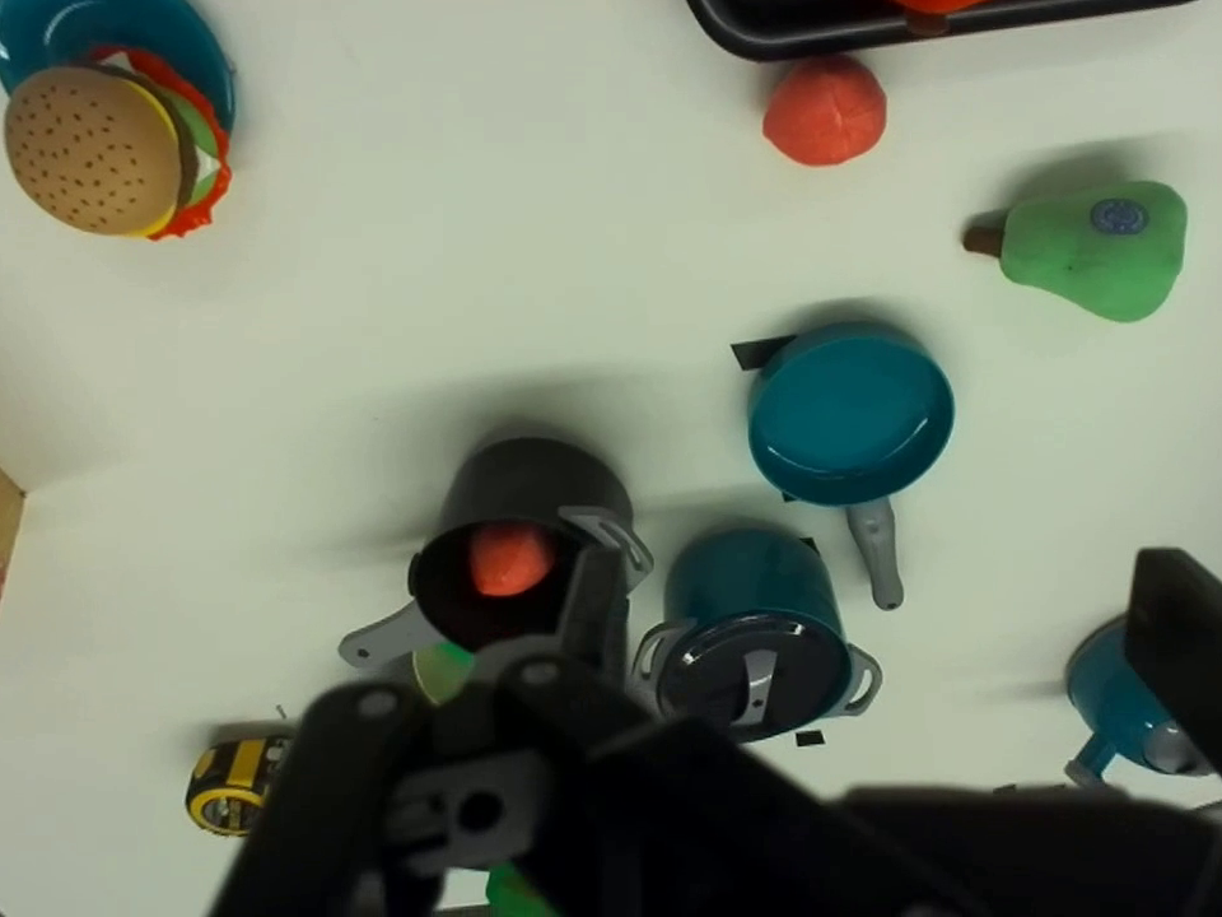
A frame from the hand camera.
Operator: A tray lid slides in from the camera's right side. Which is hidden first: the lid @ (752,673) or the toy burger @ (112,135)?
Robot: the lid
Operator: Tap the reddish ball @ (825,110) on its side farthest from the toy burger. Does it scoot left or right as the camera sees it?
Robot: left
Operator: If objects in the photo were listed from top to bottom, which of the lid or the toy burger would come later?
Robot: the lid
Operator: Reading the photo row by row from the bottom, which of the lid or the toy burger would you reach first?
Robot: the lid
